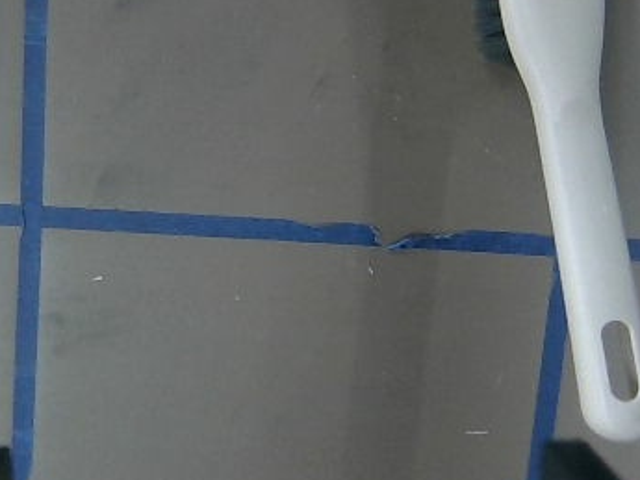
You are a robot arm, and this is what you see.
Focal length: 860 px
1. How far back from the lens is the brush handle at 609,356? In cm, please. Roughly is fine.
The depth is 30 cm.
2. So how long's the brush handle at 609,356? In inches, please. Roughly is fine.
That's around 5 in.
